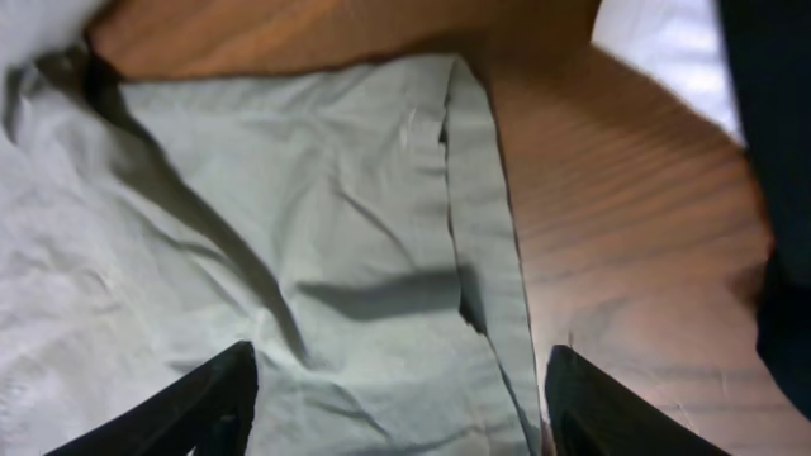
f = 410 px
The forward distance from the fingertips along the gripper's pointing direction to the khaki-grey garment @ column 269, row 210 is 154 mm.
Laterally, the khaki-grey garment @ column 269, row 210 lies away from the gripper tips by 80 mm to the left.
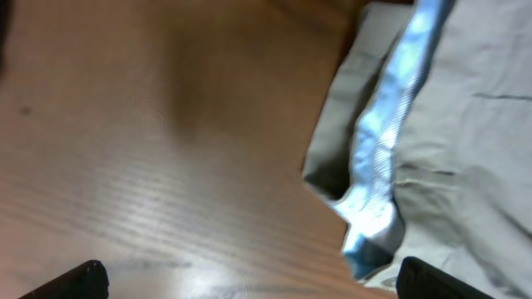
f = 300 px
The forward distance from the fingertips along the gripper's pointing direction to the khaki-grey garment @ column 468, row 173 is 141 mm.
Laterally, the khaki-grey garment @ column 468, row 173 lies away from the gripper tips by 177 mm to the right.
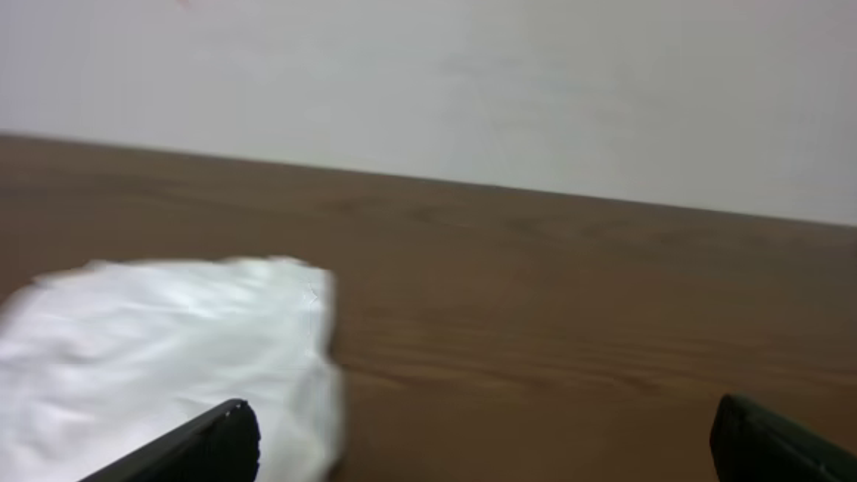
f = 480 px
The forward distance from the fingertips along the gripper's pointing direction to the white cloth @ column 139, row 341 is 141 mm.
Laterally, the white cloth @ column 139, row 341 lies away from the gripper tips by 184 mm to the left.
